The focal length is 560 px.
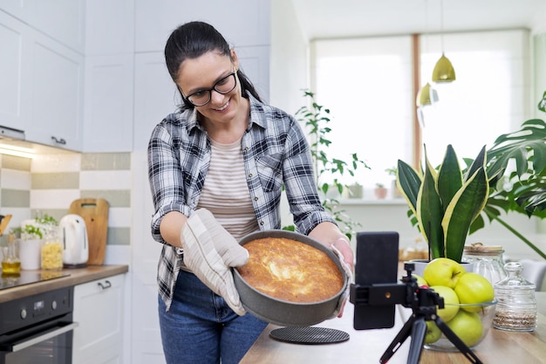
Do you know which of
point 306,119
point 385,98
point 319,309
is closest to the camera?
point 319,309

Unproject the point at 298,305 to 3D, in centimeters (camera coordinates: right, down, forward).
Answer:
(4, 18, 83)

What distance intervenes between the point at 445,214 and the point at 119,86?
89.8 inches

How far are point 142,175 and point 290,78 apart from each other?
50.8 inches

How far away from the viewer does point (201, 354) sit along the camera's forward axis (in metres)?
1.46

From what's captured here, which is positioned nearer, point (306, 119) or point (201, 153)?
point (201, 153)

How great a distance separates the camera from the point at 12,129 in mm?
2525

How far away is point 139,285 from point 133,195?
0.49m

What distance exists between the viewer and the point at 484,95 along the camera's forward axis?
532 cm

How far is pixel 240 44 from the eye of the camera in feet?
9.53

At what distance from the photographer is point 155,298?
9.75ft

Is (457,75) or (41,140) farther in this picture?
(457,75)

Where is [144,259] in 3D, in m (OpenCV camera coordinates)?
(-0.69, 0.42, 3.01)

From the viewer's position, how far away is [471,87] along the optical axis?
5.35 metres

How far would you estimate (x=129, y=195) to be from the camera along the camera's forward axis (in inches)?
121

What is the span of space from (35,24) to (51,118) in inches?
18.1

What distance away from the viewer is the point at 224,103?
4.37 feet

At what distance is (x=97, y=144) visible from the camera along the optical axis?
3.10 m

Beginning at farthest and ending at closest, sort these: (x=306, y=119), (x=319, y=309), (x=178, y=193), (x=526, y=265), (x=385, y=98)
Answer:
(x=385, y=98), (x=306, y=119), (x=526, y=265), (x=178, y=193), (x=319, y=309)

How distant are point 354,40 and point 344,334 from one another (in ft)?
15.7

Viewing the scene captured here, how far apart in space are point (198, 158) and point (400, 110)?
4300 mm

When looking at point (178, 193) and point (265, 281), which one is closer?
point (265, 281)

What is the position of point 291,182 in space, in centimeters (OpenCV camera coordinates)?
(5, 0, 147)
